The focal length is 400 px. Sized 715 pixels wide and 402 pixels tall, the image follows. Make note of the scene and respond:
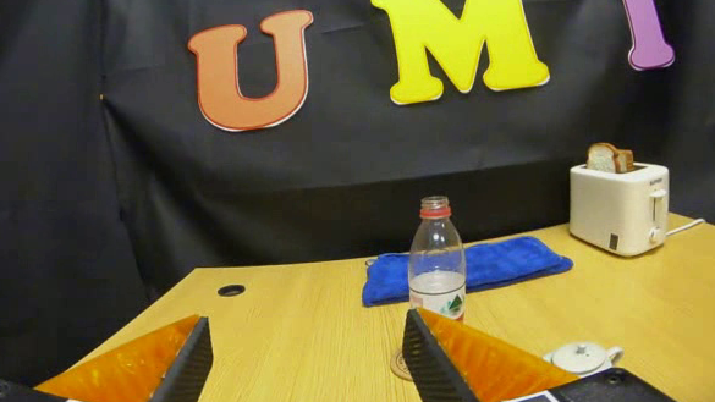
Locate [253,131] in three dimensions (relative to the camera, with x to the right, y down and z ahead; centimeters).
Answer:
(-21.2, -16.1, 76.0)

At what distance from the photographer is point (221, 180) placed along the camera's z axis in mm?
770

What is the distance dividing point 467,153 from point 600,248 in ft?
1.131

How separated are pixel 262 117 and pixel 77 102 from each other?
0.436m

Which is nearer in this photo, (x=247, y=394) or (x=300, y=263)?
(x=247, y=394)

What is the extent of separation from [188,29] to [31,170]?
0.507 metres

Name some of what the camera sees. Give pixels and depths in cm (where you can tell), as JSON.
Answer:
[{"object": "toaster", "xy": [619, 205], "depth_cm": 55.5}, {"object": "blue cloth", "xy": [471, 268]}, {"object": "teapot", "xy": [583, 357], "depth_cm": 25.8}, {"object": "coaster", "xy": [400, 367]}]

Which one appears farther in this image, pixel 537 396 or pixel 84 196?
pixel 84 196

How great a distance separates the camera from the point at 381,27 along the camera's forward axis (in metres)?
0.715

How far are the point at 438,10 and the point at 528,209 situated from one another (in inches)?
20.02

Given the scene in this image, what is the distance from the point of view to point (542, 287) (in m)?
0.542

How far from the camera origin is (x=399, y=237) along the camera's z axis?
797mm

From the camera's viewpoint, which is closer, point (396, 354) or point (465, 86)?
point (396, 354)

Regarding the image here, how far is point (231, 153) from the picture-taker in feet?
2.501

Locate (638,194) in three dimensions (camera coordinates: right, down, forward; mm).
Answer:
(469, 6, 522)

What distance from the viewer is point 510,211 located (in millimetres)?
782

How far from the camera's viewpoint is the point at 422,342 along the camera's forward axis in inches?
5.22

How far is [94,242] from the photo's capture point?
2.316 feet
